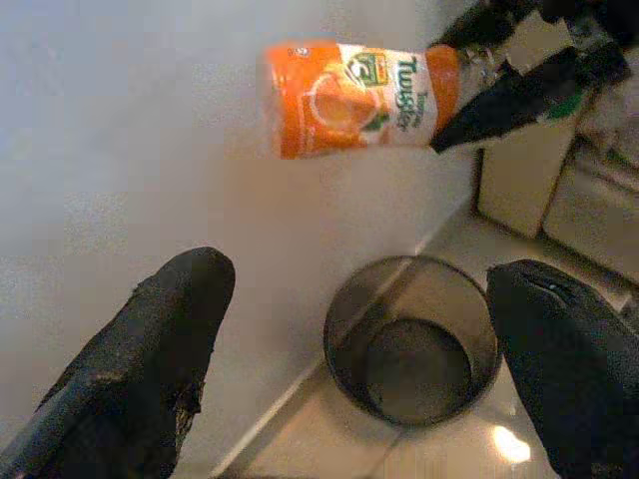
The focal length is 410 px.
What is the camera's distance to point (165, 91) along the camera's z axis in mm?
264

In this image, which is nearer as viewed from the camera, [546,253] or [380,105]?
[380,105]

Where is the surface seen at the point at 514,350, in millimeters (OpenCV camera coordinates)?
(41, 24, 87)

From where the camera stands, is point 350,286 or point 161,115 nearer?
point 161,115

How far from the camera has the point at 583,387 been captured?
66mm

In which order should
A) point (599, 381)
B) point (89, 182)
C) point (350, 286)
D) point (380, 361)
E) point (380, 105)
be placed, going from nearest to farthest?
point (599, 381)
point (380, 105)
point (89, 182)
point (350, 286)
point (380, 361)

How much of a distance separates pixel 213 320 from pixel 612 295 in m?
0.921

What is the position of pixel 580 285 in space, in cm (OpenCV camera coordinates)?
(5.1, 0.9, 8.0)

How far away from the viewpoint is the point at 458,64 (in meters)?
0.222

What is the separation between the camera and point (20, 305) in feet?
0.891

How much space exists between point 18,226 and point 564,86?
309mm

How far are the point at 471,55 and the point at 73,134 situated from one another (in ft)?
0.775

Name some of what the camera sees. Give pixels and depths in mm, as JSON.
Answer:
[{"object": "dark cylinder", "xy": [414, 344], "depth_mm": 812}]

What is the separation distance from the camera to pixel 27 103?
215 millimetres

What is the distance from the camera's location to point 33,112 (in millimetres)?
219

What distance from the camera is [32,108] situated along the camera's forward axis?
0.218 metres

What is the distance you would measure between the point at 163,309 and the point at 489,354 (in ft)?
2.536

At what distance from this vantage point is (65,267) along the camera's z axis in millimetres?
281
